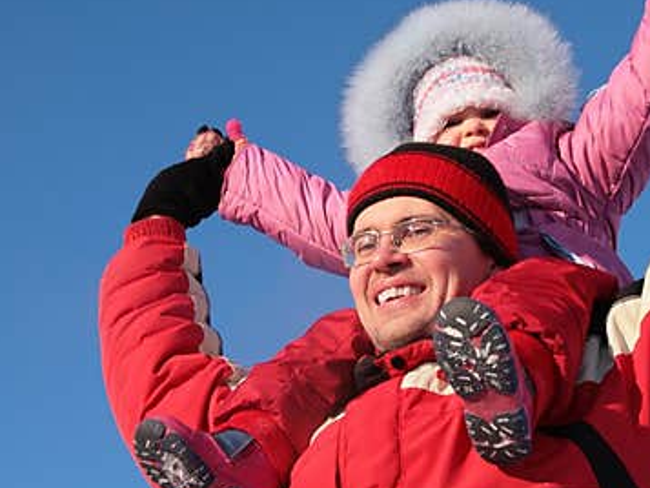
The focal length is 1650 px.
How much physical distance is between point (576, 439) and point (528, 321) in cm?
32

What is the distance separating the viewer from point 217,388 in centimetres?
497

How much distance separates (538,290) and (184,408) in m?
1.23

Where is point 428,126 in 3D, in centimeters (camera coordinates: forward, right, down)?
(672, 42, -48)

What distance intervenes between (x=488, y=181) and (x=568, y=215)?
1.23 metres

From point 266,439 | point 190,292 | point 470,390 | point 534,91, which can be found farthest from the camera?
point 534,91

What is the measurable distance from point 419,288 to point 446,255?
0.13 m

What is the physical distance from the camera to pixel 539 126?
6385mm

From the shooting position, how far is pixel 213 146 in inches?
244

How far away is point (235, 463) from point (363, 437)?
0.34m

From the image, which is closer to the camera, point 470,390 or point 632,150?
point 470,390

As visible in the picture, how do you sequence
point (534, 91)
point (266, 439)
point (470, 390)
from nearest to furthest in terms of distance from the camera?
point (470, 390) < point (266, 439) < point (534, 91)

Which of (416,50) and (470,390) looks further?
(416,50)

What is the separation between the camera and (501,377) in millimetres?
3645

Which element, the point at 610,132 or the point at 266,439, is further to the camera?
the point at 610,132

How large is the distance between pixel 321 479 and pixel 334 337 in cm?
70

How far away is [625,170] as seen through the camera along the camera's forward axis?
6.09 m

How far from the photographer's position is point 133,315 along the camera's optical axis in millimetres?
5318

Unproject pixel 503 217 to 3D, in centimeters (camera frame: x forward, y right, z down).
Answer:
(483, 52, -8)

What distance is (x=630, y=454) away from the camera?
4077 mm

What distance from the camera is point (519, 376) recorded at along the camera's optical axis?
3696 millimetres

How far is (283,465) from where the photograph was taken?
438 cm

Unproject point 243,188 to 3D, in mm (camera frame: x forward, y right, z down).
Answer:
(6719, -329, -223)
